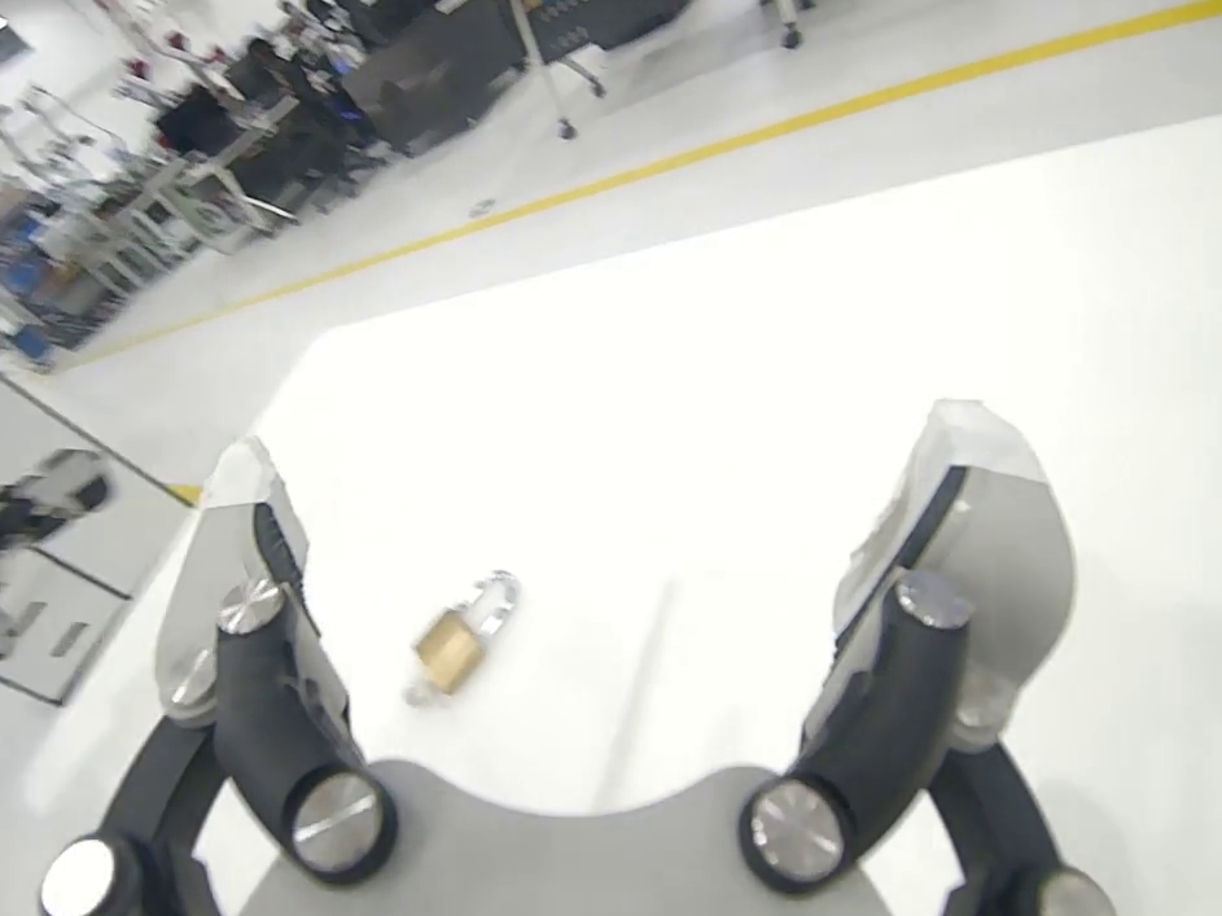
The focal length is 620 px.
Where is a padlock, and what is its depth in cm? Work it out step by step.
Location: (450, 651)
Opposite edges: (407, 699), (514, 578)
Apparent span = sqrt((514 - 407)^2 + (699 - 578)^2) = 162 px
Physical span ≈ 9.8 cm
Distance from the camera = focal length * physical span / apparent span = 620 * 9.8 / 162 = 37.5 cm
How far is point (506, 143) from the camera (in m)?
3.39
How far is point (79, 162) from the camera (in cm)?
501.6
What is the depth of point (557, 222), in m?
2.36
